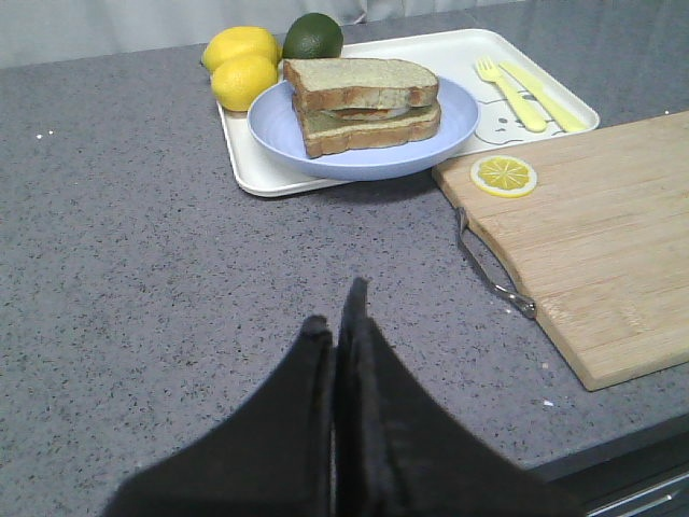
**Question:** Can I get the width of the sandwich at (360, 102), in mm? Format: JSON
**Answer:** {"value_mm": 143}

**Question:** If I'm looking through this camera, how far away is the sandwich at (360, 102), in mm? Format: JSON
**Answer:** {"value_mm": 472}

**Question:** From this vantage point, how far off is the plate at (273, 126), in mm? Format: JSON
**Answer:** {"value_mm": 542}

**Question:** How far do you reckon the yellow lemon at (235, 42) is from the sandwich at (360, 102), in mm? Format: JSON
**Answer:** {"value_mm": 197}

